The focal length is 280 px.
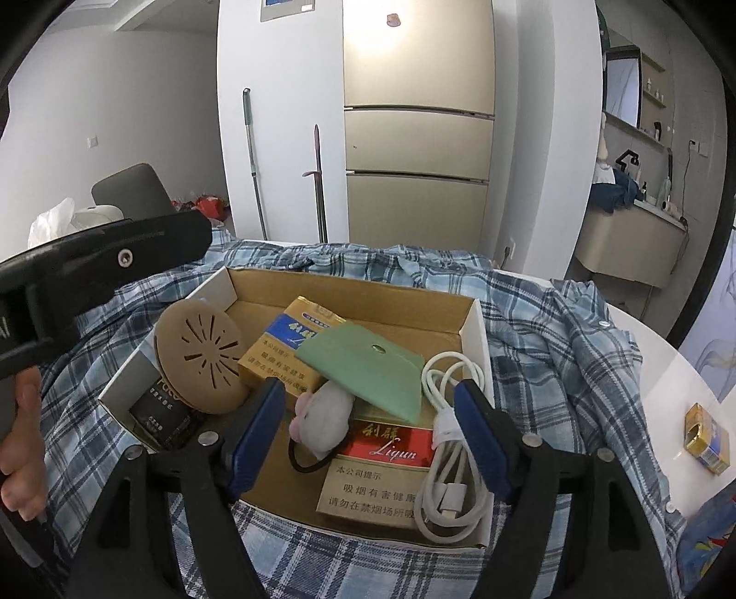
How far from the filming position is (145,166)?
718 mm

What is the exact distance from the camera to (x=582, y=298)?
0.846ft

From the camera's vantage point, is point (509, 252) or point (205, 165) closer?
point (509, 252)

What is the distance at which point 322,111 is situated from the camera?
124.9 centimetres

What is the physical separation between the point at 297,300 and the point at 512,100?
156.6 cm

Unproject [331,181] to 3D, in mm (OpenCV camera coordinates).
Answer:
(-203, -660, 1482)

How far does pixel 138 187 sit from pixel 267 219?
3.310 ft

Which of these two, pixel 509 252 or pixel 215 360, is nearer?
pixel 215 360

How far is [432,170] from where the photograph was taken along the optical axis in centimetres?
91.4

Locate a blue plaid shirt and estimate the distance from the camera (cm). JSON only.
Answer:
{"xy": [552, 331], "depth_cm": 20.3}

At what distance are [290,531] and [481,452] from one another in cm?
11.5

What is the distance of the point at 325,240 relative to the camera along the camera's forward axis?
54.14 inches

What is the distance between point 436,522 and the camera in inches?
3.58

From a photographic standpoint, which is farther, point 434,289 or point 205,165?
point 205,165

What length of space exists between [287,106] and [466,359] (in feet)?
5.334

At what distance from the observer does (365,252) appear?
312mm

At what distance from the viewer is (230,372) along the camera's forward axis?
168 millimetres

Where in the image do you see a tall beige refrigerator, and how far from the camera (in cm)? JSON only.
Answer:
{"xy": [416, 138], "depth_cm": 85.7}

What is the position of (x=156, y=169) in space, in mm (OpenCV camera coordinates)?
(-2075, -1301, 1987)

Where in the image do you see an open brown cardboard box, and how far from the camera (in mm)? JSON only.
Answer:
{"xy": [350, 288], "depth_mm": 240}
